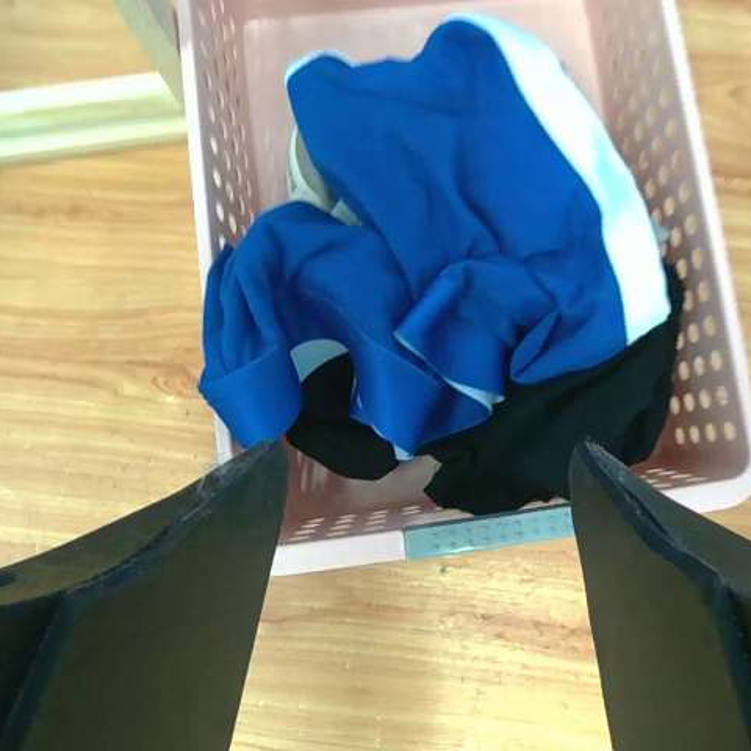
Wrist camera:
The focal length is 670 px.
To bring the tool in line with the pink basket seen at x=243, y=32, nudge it left.
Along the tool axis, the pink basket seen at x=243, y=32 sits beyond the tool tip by 289 millimetres.
